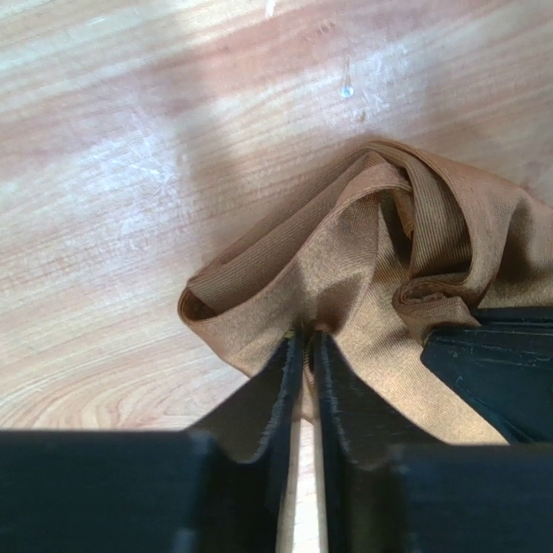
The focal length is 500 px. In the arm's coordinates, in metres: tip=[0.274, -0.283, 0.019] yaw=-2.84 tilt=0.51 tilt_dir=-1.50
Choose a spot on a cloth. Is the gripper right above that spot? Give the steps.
Cloth: pixel (442, 236)
Where the gripper would land: (304, 329)
Gap right in the picture ≈ 0.032 m
Gap up in the picture ≈ 0.037 m
Picture right, in the arm's axes = (cos(yaw), sin(yaw)) = (cos(-2.84), sin(-2.84)) = (-0.955, -0.297)
Picture up, in the arm's axes = (-sin(yaw), cos(yaw)) = (0.297, -0.955)
Move = gap right × picture right + gap up × picture up = 0.032 × (-0.955, -0.297) + 0.037 × (0.297, -0.955) = (-0.020, -0.045) m
New position = tip + move = (0.274, -0.283) + (-0.020, -0.045) = (0.254, -0.328) m
Distance to move = √((-0.020)² + (-0.045)²) = 0.049 m
Lined up (within 0.02 m)? 0.049 ≥ 0.02, so no
